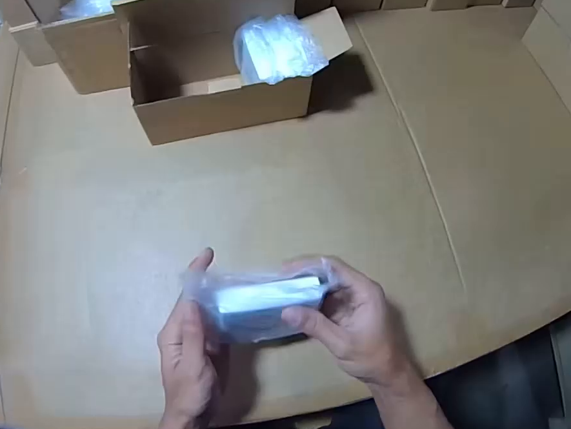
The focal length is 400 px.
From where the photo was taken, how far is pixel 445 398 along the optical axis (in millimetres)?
1295

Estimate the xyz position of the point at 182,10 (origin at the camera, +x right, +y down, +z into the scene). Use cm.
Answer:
(-12.0, -24.5, 42.3)

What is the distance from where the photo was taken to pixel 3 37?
55.6 centimetres

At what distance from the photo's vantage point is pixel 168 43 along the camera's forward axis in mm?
463

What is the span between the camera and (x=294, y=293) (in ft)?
1.01

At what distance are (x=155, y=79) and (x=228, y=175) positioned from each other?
175mm

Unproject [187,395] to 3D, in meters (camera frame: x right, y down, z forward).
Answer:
(-0.077, 0.156, 0.306)

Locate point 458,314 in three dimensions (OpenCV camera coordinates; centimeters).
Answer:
(21.2, 12.5, 44.3)

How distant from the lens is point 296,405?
0.41 meters

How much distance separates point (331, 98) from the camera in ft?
1.78

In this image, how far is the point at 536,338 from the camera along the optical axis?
116.1 centimetres

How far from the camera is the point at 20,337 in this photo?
1.359ft

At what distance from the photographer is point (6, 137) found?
50.7 cm
